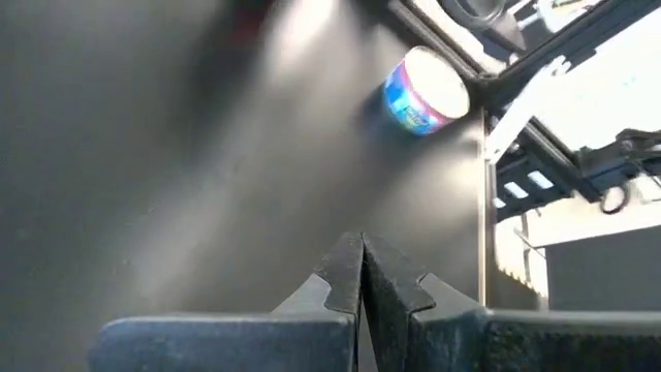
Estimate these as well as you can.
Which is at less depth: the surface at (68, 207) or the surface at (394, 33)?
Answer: surface at (68, 207)
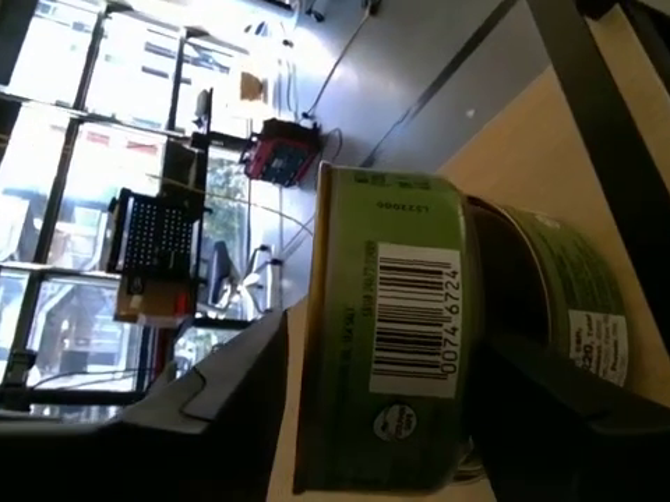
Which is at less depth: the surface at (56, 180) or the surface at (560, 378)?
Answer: surface at (560, 378)
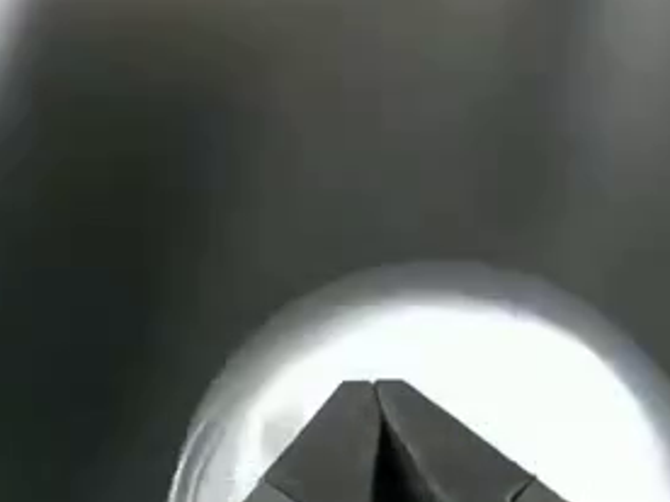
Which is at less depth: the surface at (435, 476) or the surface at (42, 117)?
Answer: surface at (435, 476)
